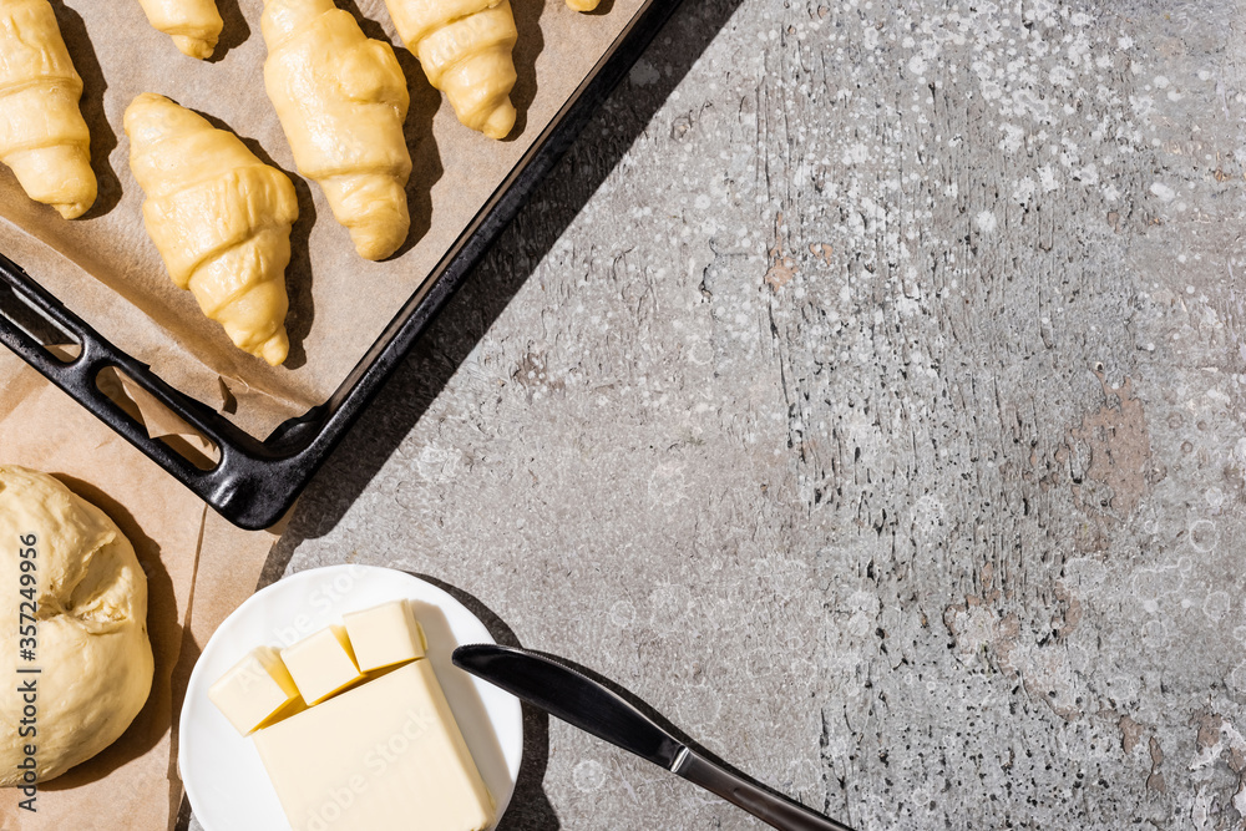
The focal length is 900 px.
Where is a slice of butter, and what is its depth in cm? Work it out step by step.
Position in the image: (256, 692)
Edges: (217, 707), (292, 678)
Size in pixels = sqrt((292 - 217)**2 + (707 - 678)**2) = 80 px
Actual size ~ 3.2 cm
Depth = focal length * actual size / size in pixels = 900 * 3.2 / 80 = 36.0 cm
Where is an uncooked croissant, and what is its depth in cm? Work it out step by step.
Position in the image: (216, 221)
Edges: (151, 94), (283, 360)
Size in pixels = sqrt((283 - 151)**2 + (360 - 94)**2) = 297 px
Actual size ~ 11.6 cm
Depth = focal length * actual size / size in pixels = 900 * 11.6 / 297 = 35.2 cm
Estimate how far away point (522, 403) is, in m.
0.398
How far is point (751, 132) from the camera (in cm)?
40.2
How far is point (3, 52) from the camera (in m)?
0.355
